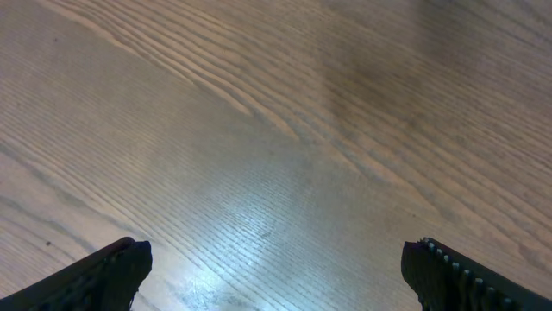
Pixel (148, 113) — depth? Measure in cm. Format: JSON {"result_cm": 33.2}
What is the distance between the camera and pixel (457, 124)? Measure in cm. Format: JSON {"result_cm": 28.3}
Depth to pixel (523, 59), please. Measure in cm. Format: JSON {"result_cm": 27.5}
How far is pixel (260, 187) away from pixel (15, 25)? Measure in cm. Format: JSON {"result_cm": 38.6}
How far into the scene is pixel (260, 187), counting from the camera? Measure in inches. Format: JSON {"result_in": 12.2}
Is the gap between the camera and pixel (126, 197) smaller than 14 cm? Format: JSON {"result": false}
